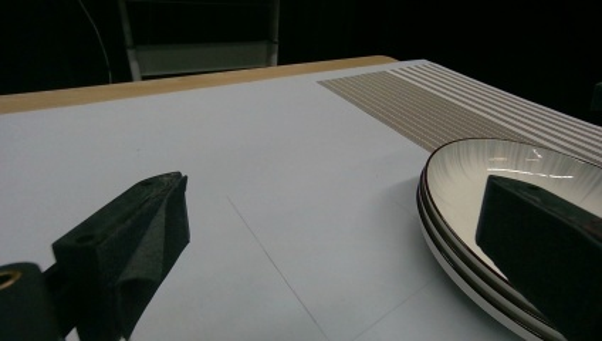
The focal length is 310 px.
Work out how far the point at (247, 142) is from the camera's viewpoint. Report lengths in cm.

30.8 cm.

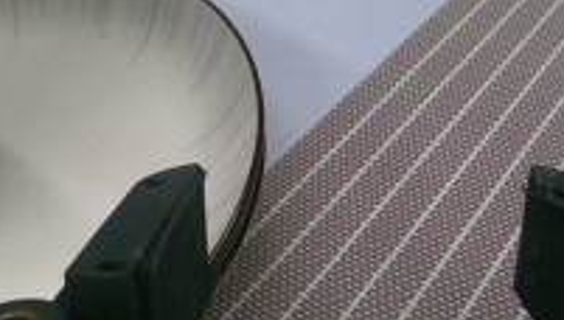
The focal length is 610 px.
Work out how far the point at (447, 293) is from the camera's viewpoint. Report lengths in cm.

16.3 cm.

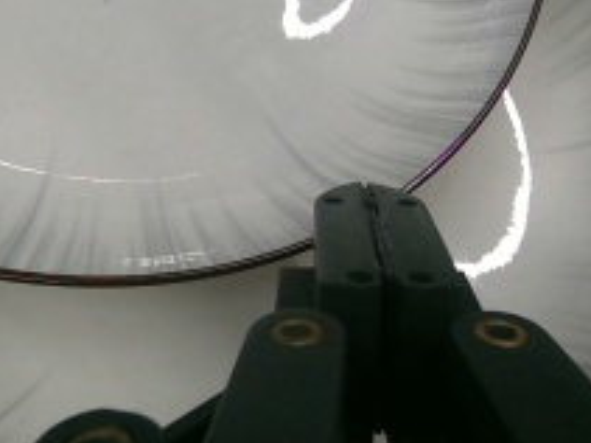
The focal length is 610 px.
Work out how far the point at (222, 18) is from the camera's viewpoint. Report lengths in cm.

17.6 cm.

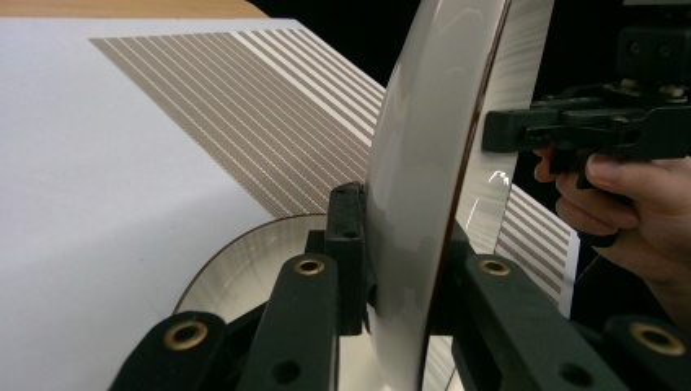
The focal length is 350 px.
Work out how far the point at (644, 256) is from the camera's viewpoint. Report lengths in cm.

24.3 cm.

